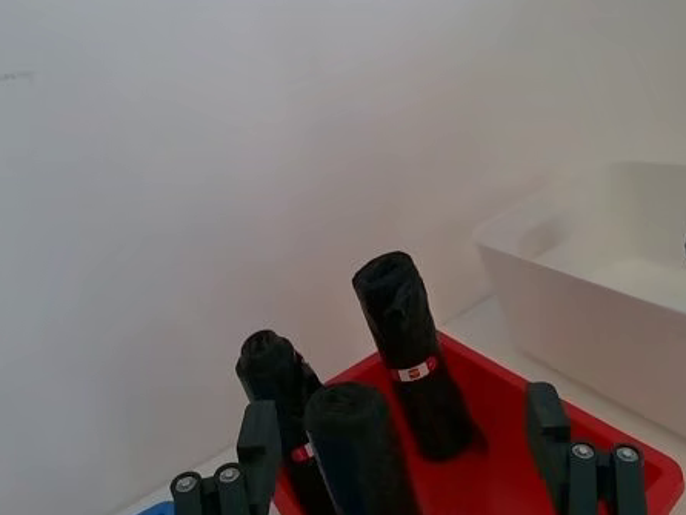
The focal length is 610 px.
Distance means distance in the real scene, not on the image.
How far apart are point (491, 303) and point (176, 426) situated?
13.15 inches

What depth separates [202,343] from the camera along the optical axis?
0.527 m

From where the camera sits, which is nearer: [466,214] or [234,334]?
[234,334]

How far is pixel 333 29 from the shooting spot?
1.665ft

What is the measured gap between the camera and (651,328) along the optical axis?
14.70 inches

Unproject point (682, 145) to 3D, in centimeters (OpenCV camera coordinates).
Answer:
(43.6, -14.4, 74.4)

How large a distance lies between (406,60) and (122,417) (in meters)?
0.392

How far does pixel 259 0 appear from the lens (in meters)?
0.475

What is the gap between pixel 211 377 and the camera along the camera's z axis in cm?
53.9

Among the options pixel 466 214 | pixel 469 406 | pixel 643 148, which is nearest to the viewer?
pixel 469 406

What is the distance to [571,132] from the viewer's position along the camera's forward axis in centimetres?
65.5

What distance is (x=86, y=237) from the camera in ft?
1.526

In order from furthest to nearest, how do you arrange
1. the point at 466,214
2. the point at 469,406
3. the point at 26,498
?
the point at 466,214 > the point at 26,498 > the point at 469,406

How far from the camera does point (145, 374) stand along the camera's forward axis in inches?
20.14

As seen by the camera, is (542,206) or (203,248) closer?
(203,248)

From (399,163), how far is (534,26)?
20.9 cm

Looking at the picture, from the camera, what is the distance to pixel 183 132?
477 mm

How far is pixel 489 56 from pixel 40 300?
45.2cm

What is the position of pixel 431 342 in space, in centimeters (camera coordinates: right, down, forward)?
(6.1, 5.8, 42.1)

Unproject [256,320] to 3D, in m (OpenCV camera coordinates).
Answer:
(-0.076, 0.055, 0.544)

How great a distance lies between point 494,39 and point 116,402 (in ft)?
1.561

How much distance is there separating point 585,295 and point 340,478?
224mm
